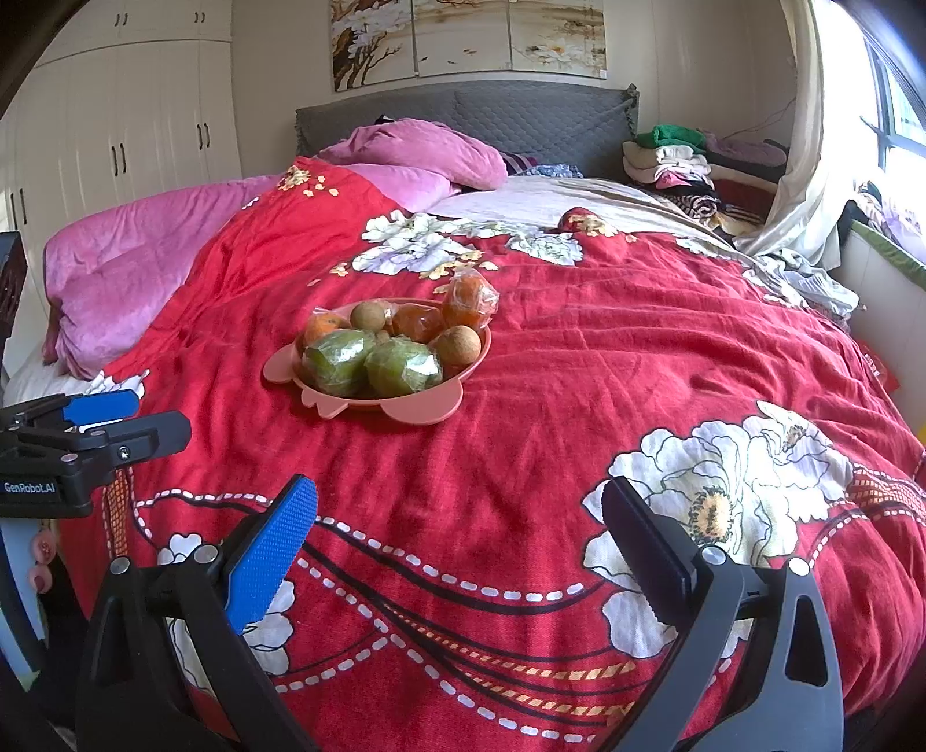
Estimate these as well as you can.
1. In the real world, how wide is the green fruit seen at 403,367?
4.3 cm.
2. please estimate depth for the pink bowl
19.5 cm.
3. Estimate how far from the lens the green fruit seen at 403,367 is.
20.6 cm.
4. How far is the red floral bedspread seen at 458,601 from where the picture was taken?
11.9 cm.
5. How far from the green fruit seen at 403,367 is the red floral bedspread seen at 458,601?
13.2 cm.
